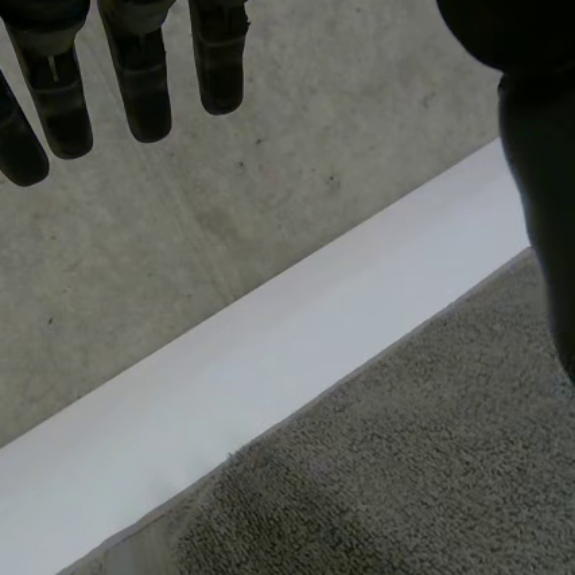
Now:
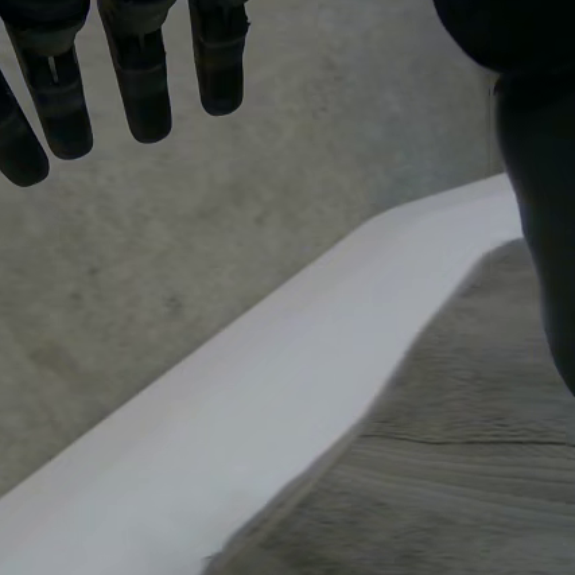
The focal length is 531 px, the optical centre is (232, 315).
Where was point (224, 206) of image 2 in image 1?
[390, 84]
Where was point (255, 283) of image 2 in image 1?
[412, 169]
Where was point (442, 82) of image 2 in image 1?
out of view
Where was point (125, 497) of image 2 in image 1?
[300, 343]
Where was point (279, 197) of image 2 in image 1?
[448, 78]
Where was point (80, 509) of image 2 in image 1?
[253, 352]
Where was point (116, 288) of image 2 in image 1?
[279, 161]
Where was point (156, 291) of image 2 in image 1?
[316, 167]
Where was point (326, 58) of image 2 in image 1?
out of view
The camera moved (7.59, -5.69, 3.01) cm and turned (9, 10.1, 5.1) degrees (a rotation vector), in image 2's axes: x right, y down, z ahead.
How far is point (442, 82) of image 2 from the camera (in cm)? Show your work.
In image 1: out of view, so can't triangulate
Depth: about 112.2 cm
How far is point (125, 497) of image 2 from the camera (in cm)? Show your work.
In image 1: (300, 343)
Lens distortion: small
Without the rotation = (300, 343) rotated by (-9, -10.1, -5.1) degrees = (212, 426)
Disparity in x = 212 - 125 = 87 px
Pixels from centre = 212 - 232 = -20 px
Depth = (focal length * move right - pixels from centre * move ahead) / disparity = (531 * 7.59 - (-20) * 3.01) / 87 = (4030.29 - (-60.2)) / 87 = 4090.49 / 87 = 47.0 cm
